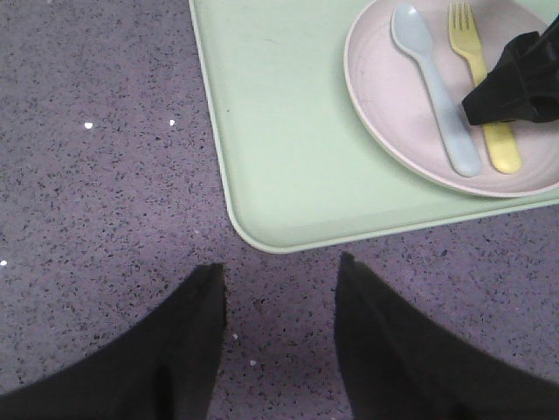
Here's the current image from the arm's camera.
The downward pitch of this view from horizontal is 67 degrees.
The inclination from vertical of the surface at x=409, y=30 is 80 degrees.
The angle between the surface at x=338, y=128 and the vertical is 89 degrees.
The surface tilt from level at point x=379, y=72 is 4 degrees.
